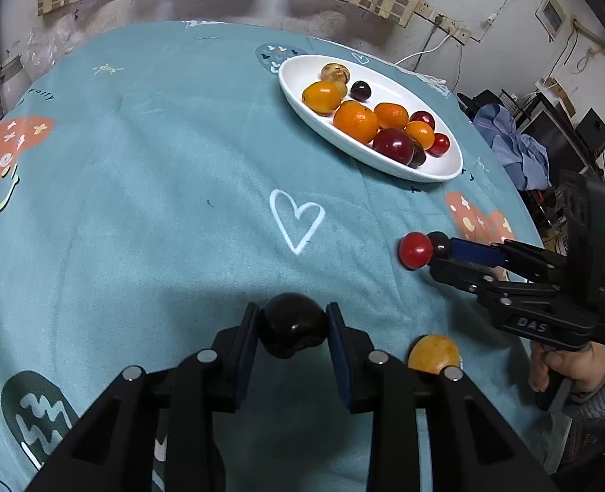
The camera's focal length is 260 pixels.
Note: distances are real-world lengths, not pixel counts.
range pixel (161, 337) to pixel (374, 310) - 0.135 m
d(pixel (115, 153), pixel (285, 167)) - 0.145 m
pixel (285, 167) z-depth - 0.202 m
distance from camera to pixel (115, 153) - 0.155 m
